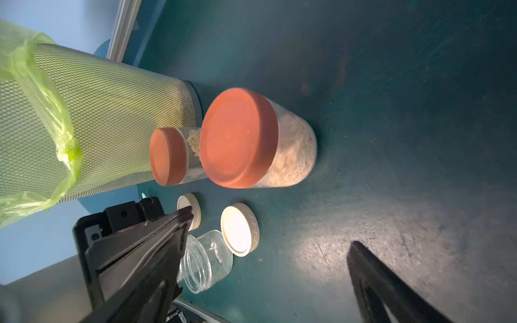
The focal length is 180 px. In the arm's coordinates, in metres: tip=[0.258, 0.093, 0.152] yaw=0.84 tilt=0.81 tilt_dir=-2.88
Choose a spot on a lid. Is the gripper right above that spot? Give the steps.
Lid: at (239, 129)
Going straight down, the gripper lands at: (346, 194)
Offset right in the image ≈ -0.050 m
Offset up in the image ≈ 0.065 m
Image right, in the arm's axes = (cos(yaw), sin(yaw)) = (cos(0.84), sin(0.84)) = (0.667, 0.745)
Image up, in the arm's axes = (-sin(yaw), cos(yaw)) = (-0.745, 0.667)
Move = offset right × image right + offset up × image up = -0.050 × (0.667, 0.745) + 0.065 × (-0.745, 0.667) = (-0.082, 0.006) m
Target = tip + move = (0.258, 0.093) + (-0.082, 0.006) = (0.176, 0.099) m
Length of the move = √((-0.082)² + 0.006²) = 0.082 m
Lined up (within 0.02 m)? 0.082 ≥ 0.02, so no
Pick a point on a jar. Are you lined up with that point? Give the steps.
Jar: at (257, 143)
Going straight down, the gripper lands at: (346, 194)
Offset right in the image ≈ -0.032 m
Offset up in the image ≈ 0.055 m
Image right, in the arm's axes = (cos(yaw), sin(yaw)) = (cos(0.84), sin(0.84)) = (0.667, 0.745)
Image up, in the arm's axes = (-sin(yaw), cos(yaw)) = (-0.745, 0.667)
Move = offset right × image right + offset up × image up = -0.032 × (0.667, 0.745) + 0.055 × (-0.745, 0.667) = (-0.062, 0.013) m
Target = tip + move = (0.258, 0.093) + (-0.062, 0.013) = (0.196, 0.106) m
Length of the move = √((-0.062)² + 0.013²) = 0.063 m
Lined up (within 0.02 m)? 0.063 ≥ 0.02, so no
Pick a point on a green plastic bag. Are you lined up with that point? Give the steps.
Green plastic bag: at (56, 127)
Going straight down, the gripper lands at: (346, 194)
Offset right in the image ≈ -0.260 m
Offset up in the image ≈ 0.069 m
Image right, in the arm's axes = (cos(yaw), sin(yaw)) = (cos(0.84), sin(0.84)) = (0.667, 0.745)
Image up, in the arm's axes = (-sin(yaw), cos(yaw)) = (-0.745, 0.667)
Move = offset right × image right + offset up × image up = -0.260 × (0.667, 0.745) + 0.069 × (-0.745, 0.667) = (-0.225, -0.148) m
Target = tip + move = (0.258, 0.093) + (-0.225, -0.148) = (0.033, -0.055) m
Length of the move = √((-0.225)² + (-0.148)²) = 0.269 m
Lined up (within 0.02 m)? 0.269 ≥ 0.02, so no
